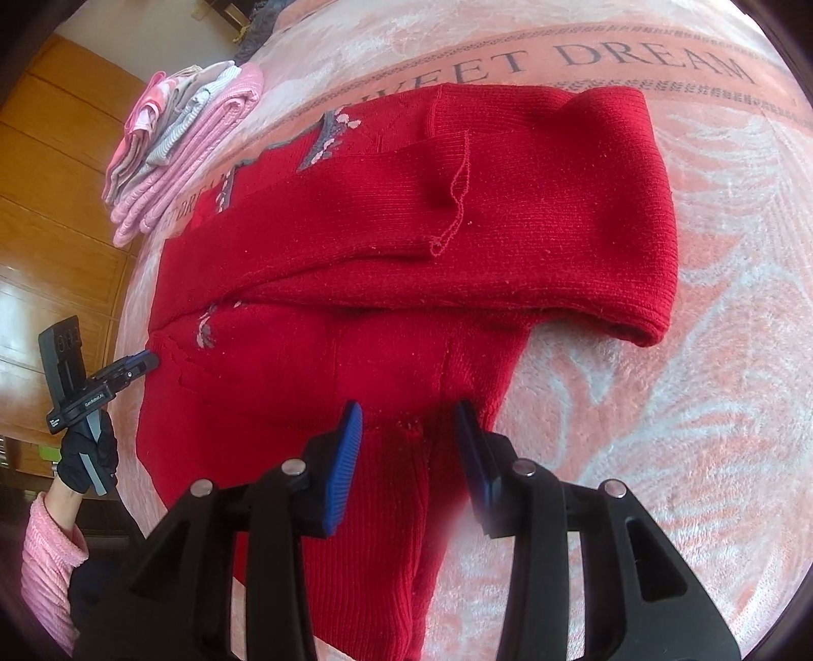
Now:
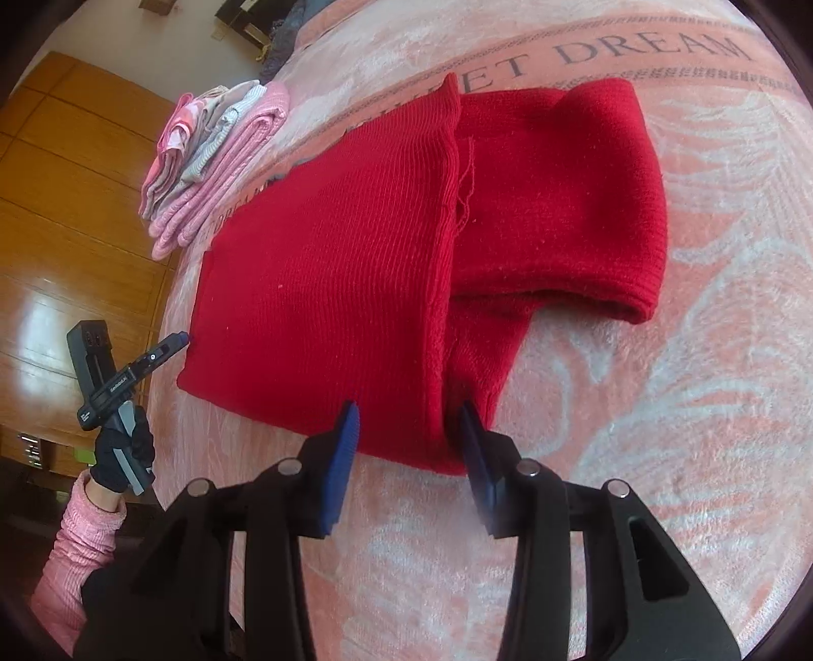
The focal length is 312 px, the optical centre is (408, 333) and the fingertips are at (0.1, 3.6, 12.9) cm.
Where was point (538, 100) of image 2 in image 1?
[541, 99]
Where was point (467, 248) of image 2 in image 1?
[462, 253]
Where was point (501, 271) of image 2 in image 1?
[508, 285]
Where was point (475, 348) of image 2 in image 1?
[470, 362]
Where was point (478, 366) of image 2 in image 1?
[475, 382]
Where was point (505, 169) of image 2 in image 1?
[505, 169]
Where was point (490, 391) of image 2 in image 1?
[486, 410]
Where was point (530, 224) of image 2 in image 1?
[533, 232]
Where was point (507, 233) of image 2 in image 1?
[508, 240]
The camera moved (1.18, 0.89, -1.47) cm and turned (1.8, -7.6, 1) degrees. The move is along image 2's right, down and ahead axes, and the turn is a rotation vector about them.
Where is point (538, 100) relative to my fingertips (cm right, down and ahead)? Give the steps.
Match in image 1: (541, 99)
Lens distortion: large, but it has little effect on this depth
With the camera's turn undone = (541, 99) rotated by (-1.8, 7.6, -1) degrees = (585, 96)
Shift in x = 585 − 538 = 47 px
Pixels from centre = 585 − 408 = 177 px
Depth = (focal length × move right − pixels from centre × move ahead) / shift = (312 × 1.18 − 177 × (-1.47)) / 47 = (368.16 − (-260.19)) / 47 = 628.35 / 47 = 13.4 cm
Right of the camera ≈ 7.6 cm
Down from the camera ≈ -13.8 cm
From the fingertips = (right, down, depth) − fingertips = (7.6, -13.8, 13.4) − (0.1, 3.6, 12.9) = (7.5, -17.4, 0.5) cm
Is that point where the fingertips would close? no
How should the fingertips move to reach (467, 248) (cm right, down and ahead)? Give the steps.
Match in image 1: (462, 253)
Lens distortion: small
With the camera's turn undone = (462, 253) rotated by (-1.8, 7.6, -1) degrees = (504, 260)
Shift in x = 504 − 467 = 37 px
Pixels from centre = 504 − 408 = 96 px
Depth = (focal length × move right − pixels from centre × move ahead) / shift = (312 × 1.18 − 96 × (-1.47)) / 37 = (368.16 − (-141.12)) / 37 = 509.28 / 37 = 13.8 cm
Right of the camera ≈ 2.7 cm
Down from the camera ≈ -3.9 cm
From the fingertips = (right, down, depth) − fingertips = (2.7, -3.9, 13.8) − (0.1, 3.6, 12.9) = (2.6, -7.5, 0.9) cm
Is that point where the fingertips would close? no
